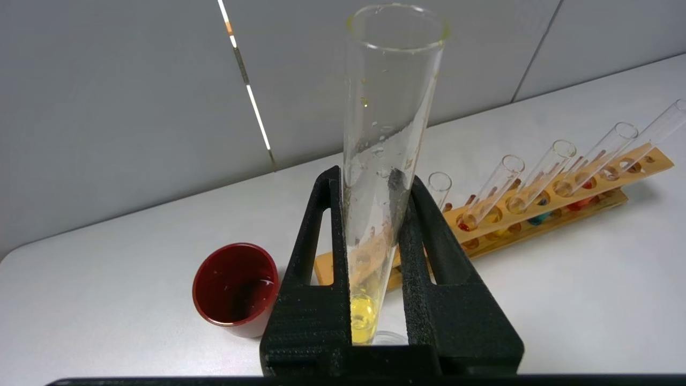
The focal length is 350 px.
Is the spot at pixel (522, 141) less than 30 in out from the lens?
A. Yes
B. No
A
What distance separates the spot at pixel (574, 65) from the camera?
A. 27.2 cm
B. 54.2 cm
B
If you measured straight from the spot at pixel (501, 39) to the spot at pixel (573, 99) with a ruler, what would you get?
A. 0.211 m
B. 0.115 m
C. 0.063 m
A
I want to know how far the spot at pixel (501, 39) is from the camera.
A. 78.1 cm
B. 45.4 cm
B
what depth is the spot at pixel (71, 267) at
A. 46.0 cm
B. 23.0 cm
A
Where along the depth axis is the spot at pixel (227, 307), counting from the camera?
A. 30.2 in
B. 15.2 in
B
